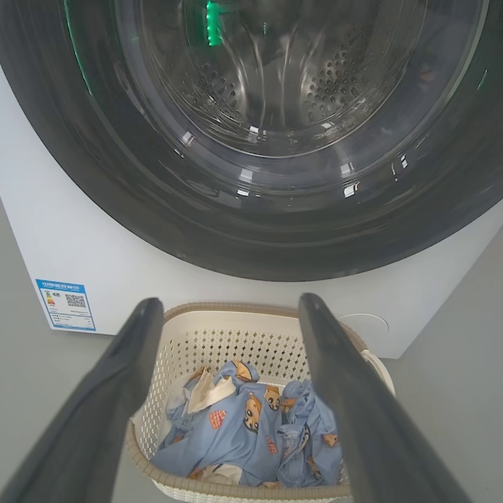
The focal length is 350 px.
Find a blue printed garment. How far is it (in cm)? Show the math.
Position in the image: (229, 437)
Endpoints: (199, 413), (276, 472)
Apparent span = sqrt((276 - 199)^2 + (472 - 413)^2) = 97 px
Actual span ≈ 10.7 cm
Depth = focal length * actual span / apparent span = 350 * 10.7 / 97 = 38.6 cm
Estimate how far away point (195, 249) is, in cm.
37.7
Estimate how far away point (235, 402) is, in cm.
39.5
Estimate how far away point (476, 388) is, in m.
0.573
